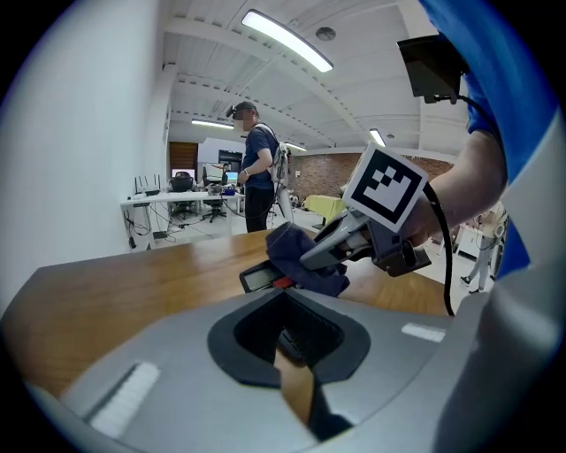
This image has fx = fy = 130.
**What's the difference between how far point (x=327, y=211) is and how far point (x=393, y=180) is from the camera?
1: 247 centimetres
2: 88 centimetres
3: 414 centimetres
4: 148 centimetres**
1

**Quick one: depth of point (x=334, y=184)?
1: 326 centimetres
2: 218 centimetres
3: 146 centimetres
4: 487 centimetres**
4

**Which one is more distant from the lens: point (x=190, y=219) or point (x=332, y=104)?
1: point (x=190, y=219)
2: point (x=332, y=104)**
1

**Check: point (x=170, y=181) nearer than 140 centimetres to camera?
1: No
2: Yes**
1

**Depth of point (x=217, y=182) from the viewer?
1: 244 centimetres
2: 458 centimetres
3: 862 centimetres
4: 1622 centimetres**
1

